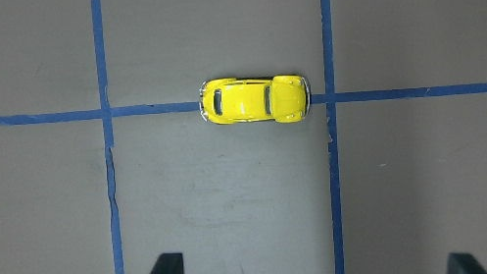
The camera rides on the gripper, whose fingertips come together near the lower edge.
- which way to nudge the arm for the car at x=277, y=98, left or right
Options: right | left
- left
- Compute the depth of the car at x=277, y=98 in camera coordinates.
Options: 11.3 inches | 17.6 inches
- 17.6 inches
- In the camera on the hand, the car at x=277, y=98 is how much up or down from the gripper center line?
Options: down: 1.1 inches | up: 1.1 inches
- up: 1.1 inches
